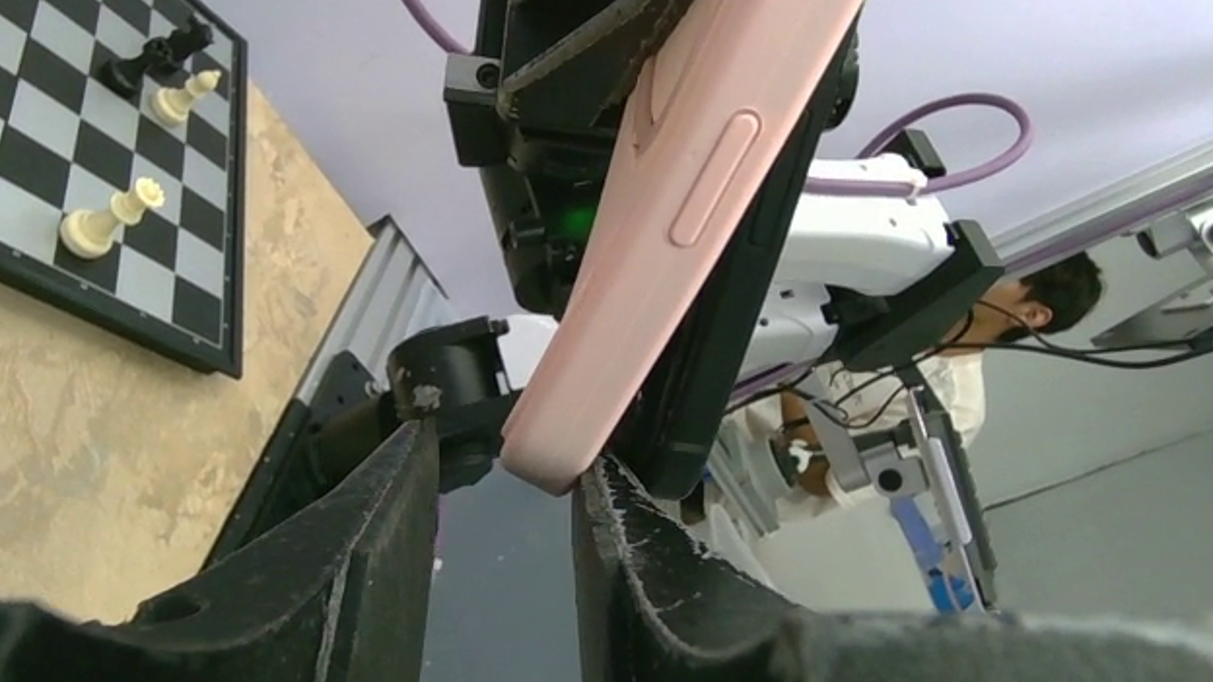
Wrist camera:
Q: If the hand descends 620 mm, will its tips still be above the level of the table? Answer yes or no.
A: no
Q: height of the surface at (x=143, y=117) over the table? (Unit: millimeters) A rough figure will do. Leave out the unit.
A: 23
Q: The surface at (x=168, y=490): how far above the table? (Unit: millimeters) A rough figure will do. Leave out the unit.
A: 0
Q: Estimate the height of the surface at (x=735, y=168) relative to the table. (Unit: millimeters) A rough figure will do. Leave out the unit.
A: 340
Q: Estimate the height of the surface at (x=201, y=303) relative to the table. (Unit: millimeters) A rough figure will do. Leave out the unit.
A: 19
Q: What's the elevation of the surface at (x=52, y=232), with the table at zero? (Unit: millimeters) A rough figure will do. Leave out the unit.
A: 22
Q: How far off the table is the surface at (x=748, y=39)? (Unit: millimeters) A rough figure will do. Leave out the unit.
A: 348
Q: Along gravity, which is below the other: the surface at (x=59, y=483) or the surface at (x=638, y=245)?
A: surface at (x=59, y=483)
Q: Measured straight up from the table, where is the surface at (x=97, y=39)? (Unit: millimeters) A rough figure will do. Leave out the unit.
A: 23
